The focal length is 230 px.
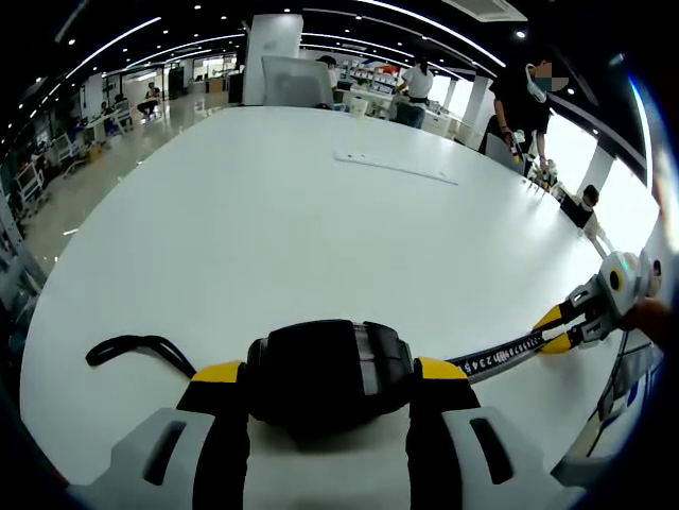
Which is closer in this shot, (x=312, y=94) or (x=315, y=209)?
(x=315, y=209)

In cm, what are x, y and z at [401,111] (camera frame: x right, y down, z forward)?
(82.9, -183.1, 224.9)

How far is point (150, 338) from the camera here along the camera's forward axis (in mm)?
119

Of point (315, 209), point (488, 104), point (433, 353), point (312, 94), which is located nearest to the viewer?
point (433, 353)

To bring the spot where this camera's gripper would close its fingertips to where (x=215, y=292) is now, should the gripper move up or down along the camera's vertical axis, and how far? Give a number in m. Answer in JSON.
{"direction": "up", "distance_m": 0.028}

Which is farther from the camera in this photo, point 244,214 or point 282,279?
point 244,214

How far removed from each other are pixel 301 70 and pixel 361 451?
1.337 m

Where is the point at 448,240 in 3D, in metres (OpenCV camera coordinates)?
(0.165, -0.026, 0.295)

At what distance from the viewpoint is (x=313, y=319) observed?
18.4 centimetres

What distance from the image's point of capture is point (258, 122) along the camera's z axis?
57.7 cm

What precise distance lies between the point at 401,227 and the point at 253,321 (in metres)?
0.220

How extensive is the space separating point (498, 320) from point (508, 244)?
0.209 metres

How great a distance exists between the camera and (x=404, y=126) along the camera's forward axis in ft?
2.849

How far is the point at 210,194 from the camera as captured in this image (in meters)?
0.283

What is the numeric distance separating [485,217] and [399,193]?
0.204m

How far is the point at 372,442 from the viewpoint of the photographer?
121 millimetres

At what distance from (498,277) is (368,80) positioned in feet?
18.423

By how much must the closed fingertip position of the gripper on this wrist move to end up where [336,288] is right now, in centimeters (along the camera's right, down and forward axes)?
(-0.2, -3.1, 9.3)

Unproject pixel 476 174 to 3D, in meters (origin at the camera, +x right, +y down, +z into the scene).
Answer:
(0.471, -0.279, 0.596)

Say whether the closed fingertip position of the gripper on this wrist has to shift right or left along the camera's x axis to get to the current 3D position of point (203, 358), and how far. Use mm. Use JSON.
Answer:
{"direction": "left", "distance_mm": 106}

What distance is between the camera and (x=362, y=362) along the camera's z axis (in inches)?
3.01

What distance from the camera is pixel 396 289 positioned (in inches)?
8.61

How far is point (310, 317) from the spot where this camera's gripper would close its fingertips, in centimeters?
7.4

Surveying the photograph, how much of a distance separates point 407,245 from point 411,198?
0.437ft

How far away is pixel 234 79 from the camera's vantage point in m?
3.277

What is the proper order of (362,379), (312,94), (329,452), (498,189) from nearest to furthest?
(362,379), (329,452), (498,189), (312,94)

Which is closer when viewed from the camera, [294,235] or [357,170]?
[294,235]
